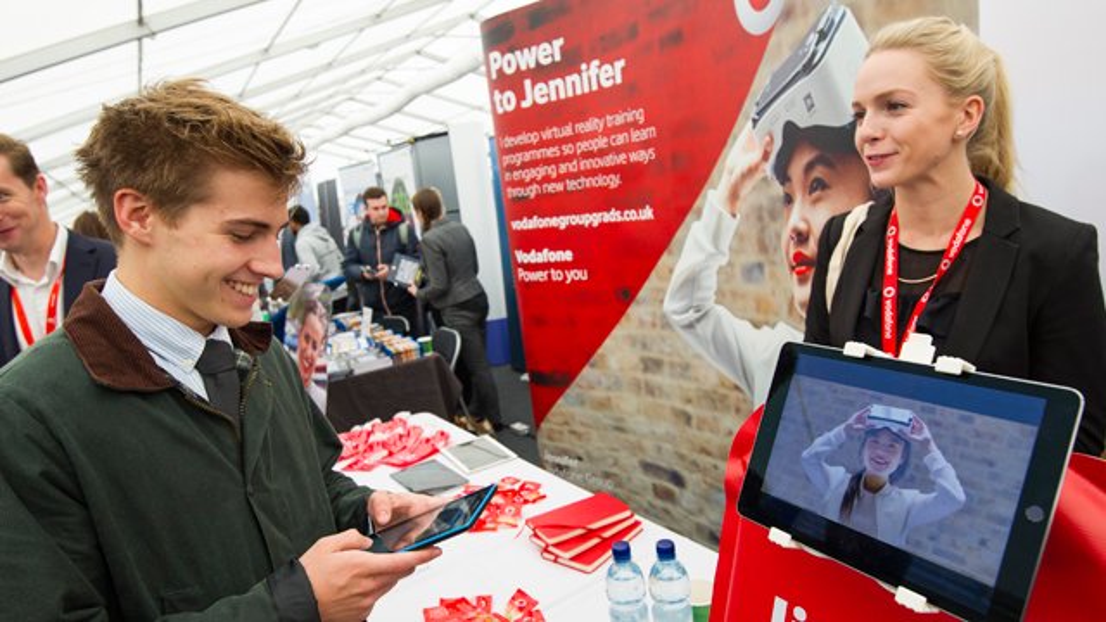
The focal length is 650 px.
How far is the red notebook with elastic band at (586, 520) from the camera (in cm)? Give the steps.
Endpoints: (532, 535), (623, 502)
Real size: about 26.7 cm
Apparent size = sqrt((623 - 532)^2 + (535 - 502)^2) = 97 px
Distance from the camera = focal length * real size / apparent size = 650 * 26.7 / 97 = 178.9 cm
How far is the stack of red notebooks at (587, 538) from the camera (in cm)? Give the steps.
Endpoints: (533, 539), (641, 522)
Real size: about 28.7 cm
Apparent size = sqrt((641 - 533)^2 + (539 - 522)^2) = 109 px
Distance from the camera = focal length * real size / apparent size = 650 * 28.7 / 109 = 171.1 cm
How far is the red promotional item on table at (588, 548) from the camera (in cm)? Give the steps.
Endpoints: (542, 557), (642, 526)
Real size: about 26.8 cm
Apparent size = sqrt((642 - 542)^2 + (557 - 526)^2) = 105 px
Distance from the camera = focal length * real size / apparent size = 650 * 26.8 / 105 = 165.9 cm
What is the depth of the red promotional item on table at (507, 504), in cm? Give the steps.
Endpoints: (527, 480), (476, 532)
Real size: about 22.7 cm
Apparent size = sqrt((527 - 476)^2 + (532 - 480)^2) = 73 px
Distance from the camera = focal length * real size / apparent size = 650 * 22.7 / 73 = 202.1 cm
